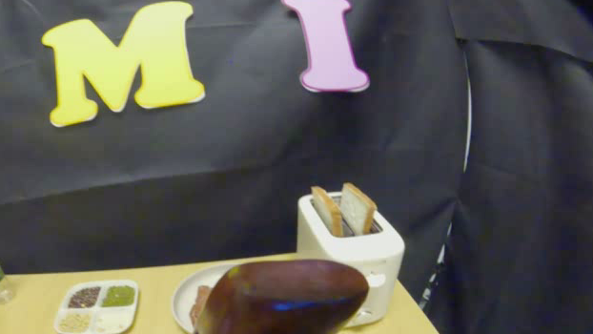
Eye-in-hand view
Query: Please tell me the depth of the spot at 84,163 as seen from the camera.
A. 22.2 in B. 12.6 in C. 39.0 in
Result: A
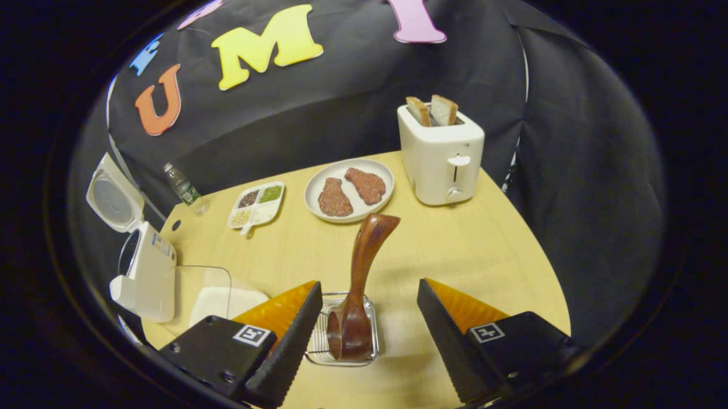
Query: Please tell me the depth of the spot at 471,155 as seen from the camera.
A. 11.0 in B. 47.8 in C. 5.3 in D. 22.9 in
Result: A
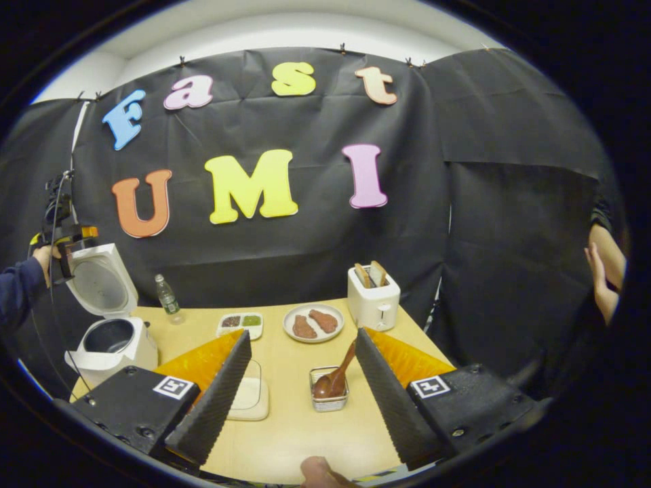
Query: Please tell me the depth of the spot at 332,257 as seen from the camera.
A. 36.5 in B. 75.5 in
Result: A
